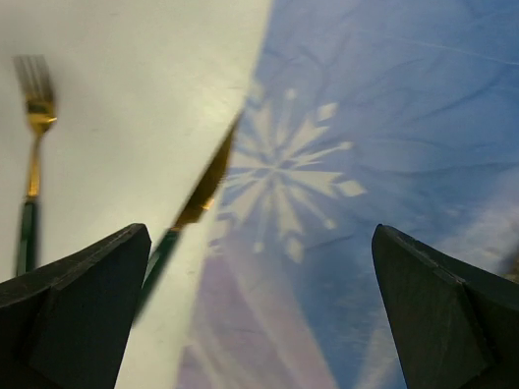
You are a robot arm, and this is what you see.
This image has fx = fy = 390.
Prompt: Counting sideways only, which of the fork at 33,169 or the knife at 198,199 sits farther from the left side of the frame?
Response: the knife

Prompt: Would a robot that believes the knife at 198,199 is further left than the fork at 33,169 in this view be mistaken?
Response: yes

